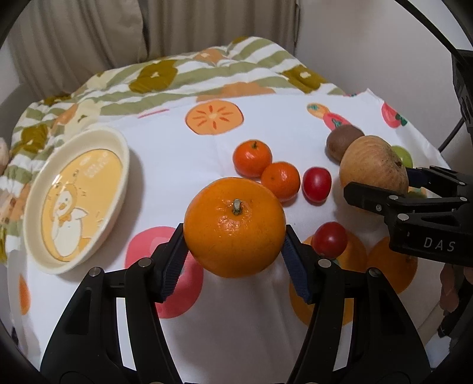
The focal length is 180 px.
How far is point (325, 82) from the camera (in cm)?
61.7
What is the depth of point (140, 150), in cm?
21.1
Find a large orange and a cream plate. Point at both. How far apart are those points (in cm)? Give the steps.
Large orange: at (233, 220), depth ≈ 8.5 cm
Cream plate: at (84, 198), depth ≈ 16.3 cm
Gap in the image plane ≈ 18.1 cm
Depth gap = 16.3 - 8.5 = 7.8 cm
Total distance = sqrt(gap in the image plane^2 + depth gap^2) = sqrt(18.1^2 + 7.8^2) = 19.7 cm
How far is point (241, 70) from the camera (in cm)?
65.3
